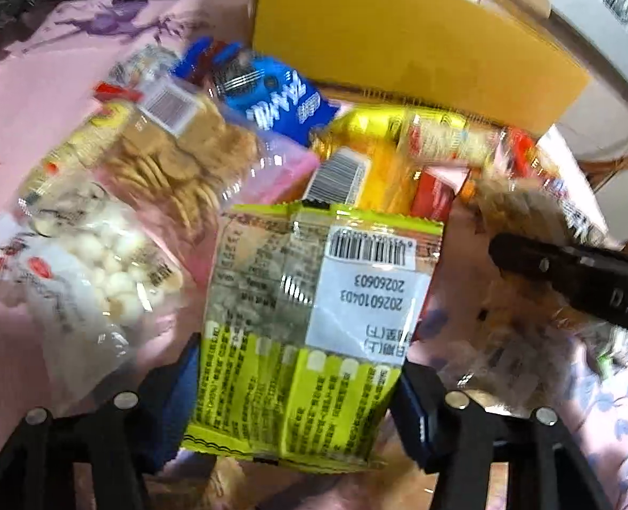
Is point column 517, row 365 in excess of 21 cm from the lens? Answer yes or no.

No.

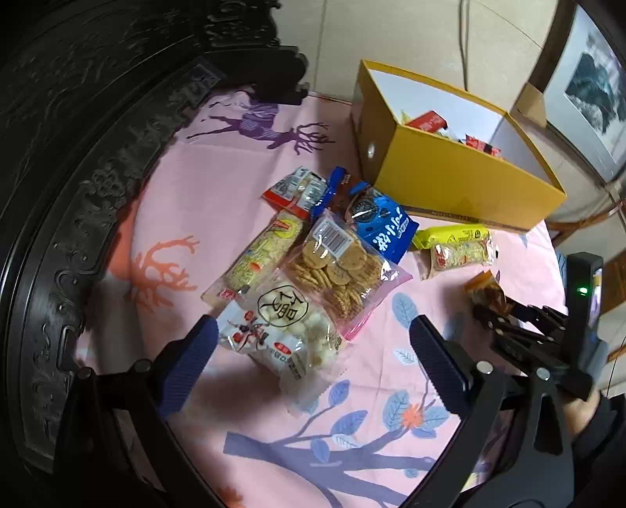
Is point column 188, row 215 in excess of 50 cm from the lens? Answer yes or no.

No.

